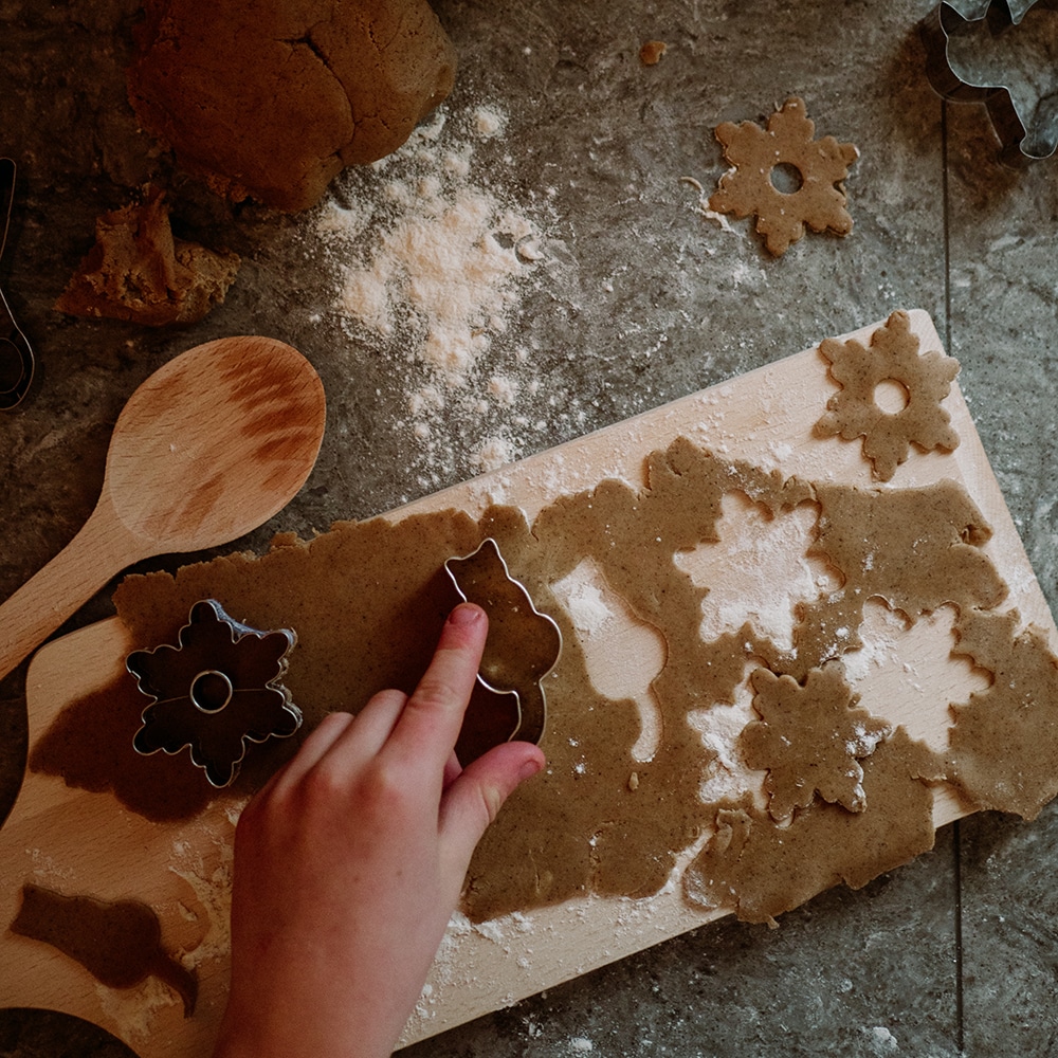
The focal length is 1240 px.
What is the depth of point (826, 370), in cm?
50.7
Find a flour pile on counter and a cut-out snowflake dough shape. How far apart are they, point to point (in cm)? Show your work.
Flour pile on counter: pixel (439, 284), depth ≈ 52.0 cm
Cut-out snowflake dough shape: pixel (897, 377), depth ≈ 50.7 cm
Difference across the image ≈ 19.2 cm
Depth difference = 52.0 - 50.7 = 1.3 cm
Distance = sqrt(difference across the image^2 + depth difference^2) = sqrt(19.2^2 + 1.3^2) = 19.2 cm
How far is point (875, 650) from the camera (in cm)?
50.4
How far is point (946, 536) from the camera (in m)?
0.50
